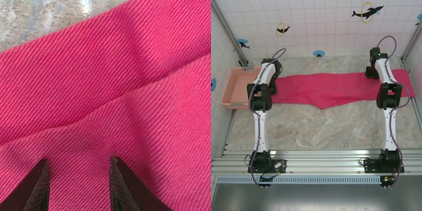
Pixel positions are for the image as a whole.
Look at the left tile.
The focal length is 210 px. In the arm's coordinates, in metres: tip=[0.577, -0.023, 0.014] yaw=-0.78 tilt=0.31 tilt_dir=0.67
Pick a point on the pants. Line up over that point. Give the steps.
Pants: at (63, 86)
Going straight down, the gripper lands at: (80, 169)
Offset right in the picture ≈ -0.007 m
Offset up in the picture ≈ 0.038 m
Picture right, in the arm's axes = (cos(yaw), sin(yaw)) = (cos(-0.78), sin(-0.78)) = (0.711, -0.703)
Picture up, in the arm's axes = (-sin(yaw), cos(yaw)) = (0.703, 0.711)
Move = offset right · picture right + offset up · picture up = -0.007 · (0.711, -0.703) + 0.038 · (0.703, 0.711) = (0.022, 0.032) m
Goal = tip + move = (0.577, -0.023) + (0.022, 0.032) = (0.599, 0.009) m
Distance to move = √(0.022² + 0.032²) = 0.039 m
Lined up already (within 0.02 m)? 0.039 ≥ 0.02, so no
